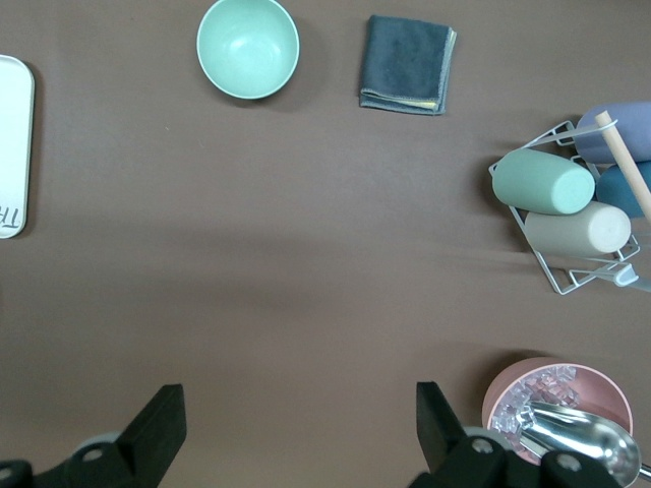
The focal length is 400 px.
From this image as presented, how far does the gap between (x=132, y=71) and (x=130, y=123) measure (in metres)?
0.07

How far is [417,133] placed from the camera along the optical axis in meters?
0.58

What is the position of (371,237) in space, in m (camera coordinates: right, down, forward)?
(0.066, -0.013, 0.598)

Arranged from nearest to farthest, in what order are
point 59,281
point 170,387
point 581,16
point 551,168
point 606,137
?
point 170,387
point 606,137
point 551,168
point 581,16
point 59,281

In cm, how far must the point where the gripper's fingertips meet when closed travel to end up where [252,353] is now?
48.2

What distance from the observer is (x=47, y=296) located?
0.61 meters

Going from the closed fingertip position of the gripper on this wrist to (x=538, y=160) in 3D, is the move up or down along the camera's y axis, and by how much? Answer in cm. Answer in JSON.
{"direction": "up", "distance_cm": 16.3}

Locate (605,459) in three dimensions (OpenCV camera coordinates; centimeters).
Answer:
(39.3, 30.2, 55.3)

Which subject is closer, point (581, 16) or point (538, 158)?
point (538, 158)

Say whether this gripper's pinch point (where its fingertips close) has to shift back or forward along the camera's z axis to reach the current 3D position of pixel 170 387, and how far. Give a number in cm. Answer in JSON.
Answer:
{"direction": "back", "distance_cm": 2.2}

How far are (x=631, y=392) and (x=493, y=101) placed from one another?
0.51 meters

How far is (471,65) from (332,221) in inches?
11.95

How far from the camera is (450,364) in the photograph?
24.43 inches

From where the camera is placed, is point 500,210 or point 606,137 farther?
point 500,210

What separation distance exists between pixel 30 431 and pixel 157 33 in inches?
26.13

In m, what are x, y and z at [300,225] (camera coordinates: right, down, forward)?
(-0.041, -0.031, 0.597)

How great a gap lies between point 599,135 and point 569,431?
416 millimetres

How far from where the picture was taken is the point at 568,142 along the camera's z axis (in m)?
0.55

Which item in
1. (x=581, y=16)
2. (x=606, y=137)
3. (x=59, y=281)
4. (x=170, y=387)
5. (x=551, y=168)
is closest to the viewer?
(x=170, y=387)

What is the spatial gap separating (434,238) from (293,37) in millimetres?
350

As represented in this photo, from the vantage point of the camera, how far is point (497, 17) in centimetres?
56.0

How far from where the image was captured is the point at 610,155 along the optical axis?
1.593 feet

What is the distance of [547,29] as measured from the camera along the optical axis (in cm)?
56.1

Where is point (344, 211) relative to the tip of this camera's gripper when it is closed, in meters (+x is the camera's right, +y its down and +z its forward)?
(0.035, -0.110, 0.430)

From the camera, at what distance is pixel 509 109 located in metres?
0.57

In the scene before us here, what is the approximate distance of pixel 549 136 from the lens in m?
0.54
